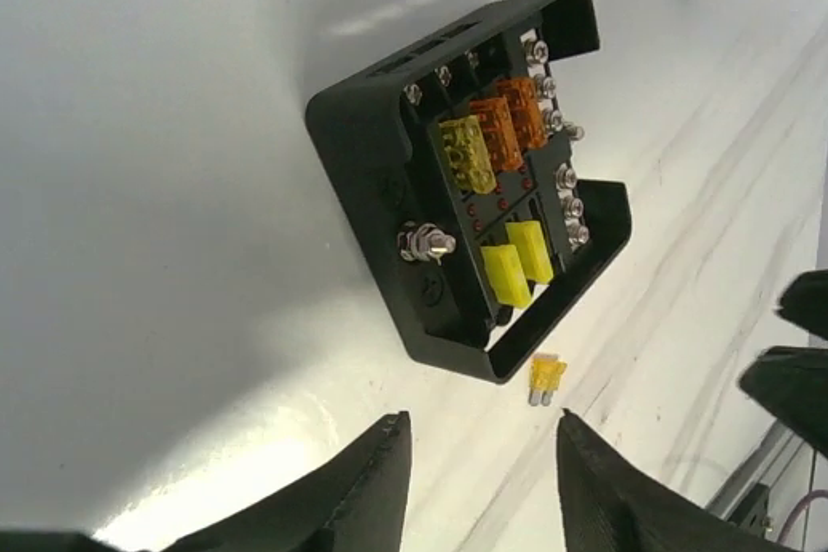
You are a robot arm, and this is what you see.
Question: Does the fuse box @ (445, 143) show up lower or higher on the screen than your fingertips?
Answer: higher

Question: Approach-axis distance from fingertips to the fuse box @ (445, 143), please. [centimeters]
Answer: 5.6

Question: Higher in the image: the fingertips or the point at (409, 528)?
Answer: the fingertips

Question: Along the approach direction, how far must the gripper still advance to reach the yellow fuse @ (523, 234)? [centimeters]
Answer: 5.6

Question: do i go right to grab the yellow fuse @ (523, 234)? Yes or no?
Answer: yes

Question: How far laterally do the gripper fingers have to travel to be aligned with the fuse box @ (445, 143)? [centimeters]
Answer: 0.3 to the left

